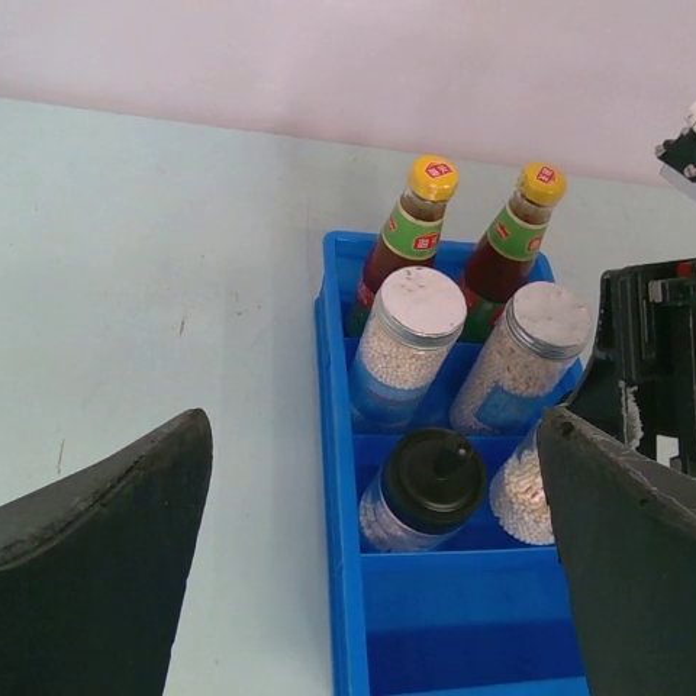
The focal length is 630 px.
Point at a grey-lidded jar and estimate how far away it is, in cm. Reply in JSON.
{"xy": [543, 332], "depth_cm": 40.3}
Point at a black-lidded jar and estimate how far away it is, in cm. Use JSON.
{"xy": [422, 496], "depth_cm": 36.4}
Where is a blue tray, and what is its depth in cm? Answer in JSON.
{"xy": [453, 624], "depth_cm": 43.5}
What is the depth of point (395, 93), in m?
0.668
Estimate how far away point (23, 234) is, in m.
0.539
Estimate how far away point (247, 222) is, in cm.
60.7
